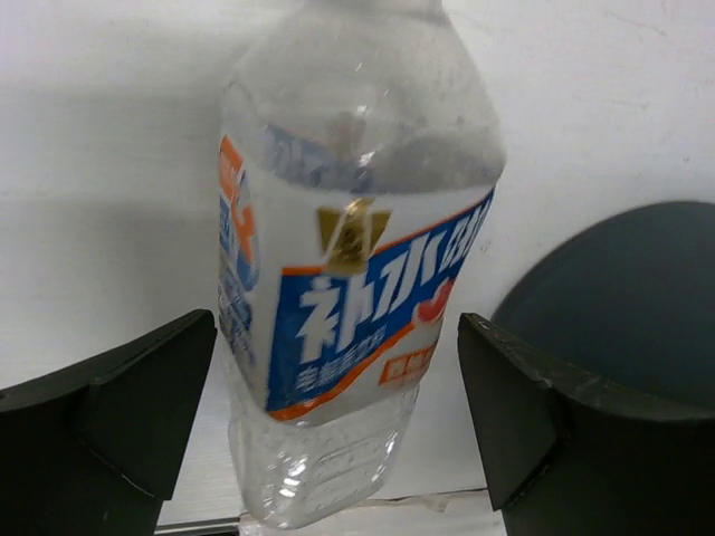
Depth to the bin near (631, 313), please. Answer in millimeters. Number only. 157
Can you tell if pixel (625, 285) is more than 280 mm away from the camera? No
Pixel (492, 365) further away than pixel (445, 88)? No
